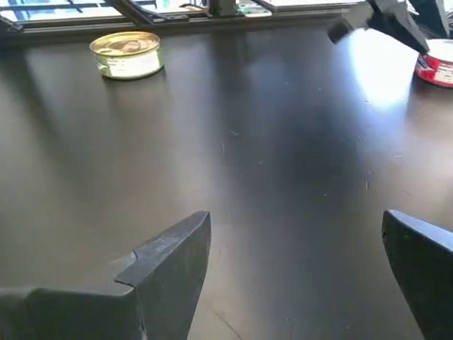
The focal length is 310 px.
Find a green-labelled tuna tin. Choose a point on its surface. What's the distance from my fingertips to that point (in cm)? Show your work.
Where the fingertips would meet: at (300, 223), depth: about 10.9 cm
Green-labelled tuna tin: at (126, 50), depth: about 39.1 cm
Forward = object depth - fingertip depth = 39.1 - 10.9 = 28.2 cm
Right of the fingertips: about -19.5 cm
Down from the fingertips: about -17.3 cm
Total distance = sqrt(forward^2 + right^2 + down^2) = sqrt(28.2^2 + (-19.5)^2 + (-17.3)^2) = 38.4 cm
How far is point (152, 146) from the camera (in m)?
0.29
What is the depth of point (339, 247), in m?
0.21
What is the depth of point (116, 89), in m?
0.38
